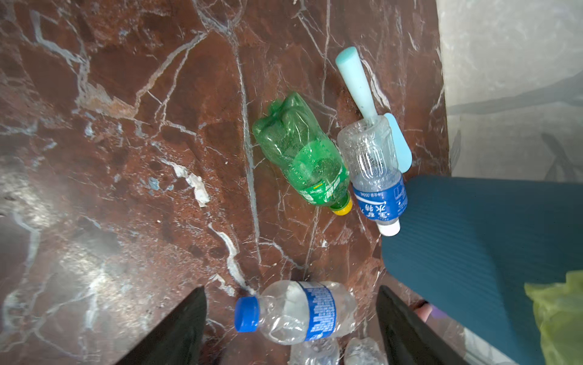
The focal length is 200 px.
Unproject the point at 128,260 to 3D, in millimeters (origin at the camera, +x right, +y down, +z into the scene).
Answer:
(-142, 64, 179)

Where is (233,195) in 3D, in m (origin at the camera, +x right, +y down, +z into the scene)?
(-0.061, 0.014, 0.219)

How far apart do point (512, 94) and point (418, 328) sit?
0.49 m

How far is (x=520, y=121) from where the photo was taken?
36.6 centimetres

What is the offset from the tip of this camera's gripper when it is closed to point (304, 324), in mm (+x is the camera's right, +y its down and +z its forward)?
(16, 94, 129)

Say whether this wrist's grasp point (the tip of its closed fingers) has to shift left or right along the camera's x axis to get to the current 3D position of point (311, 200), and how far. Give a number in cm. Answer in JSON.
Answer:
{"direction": "right", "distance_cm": 2.5}

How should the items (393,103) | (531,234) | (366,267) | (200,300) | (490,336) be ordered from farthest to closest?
(366,267)
(393,103)
(490,336)
(531,234)
(200,300)

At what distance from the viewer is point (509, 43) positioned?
1.099 ft

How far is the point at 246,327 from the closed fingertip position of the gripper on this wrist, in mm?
149

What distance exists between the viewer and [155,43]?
16.9 centimetres

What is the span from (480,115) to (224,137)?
0.50 metres

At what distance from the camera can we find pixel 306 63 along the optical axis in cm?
24.1

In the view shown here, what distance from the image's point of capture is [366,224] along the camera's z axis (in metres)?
0.34

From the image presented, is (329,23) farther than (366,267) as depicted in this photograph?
No

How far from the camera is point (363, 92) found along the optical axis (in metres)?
0.26

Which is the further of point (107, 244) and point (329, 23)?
point (329, 23)

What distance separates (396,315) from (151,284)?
0.686 feet

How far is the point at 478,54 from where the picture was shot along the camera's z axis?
370 mm

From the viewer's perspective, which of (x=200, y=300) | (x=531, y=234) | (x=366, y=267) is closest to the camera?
(x=200, y=300)

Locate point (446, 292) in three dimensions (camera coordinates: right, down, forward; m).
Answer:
(0.211, 0.140, 0.276)

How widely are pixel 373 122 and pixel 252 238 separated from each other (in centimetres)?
19.0

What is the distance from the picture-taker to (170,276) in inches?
7.79

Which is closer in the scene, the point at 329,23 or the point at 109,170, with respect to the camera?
the point at 109,170

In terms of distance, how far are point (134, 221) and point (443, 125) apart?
0.52 meters

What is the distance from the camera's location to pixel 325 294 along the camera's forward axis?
0.25 m

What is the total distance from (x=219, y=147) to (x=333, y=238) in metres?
0.20

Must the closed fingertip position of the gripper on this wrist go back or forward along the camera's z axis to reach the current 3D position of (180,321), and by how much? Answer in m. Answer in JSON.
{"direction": "back", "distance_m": 0.021}
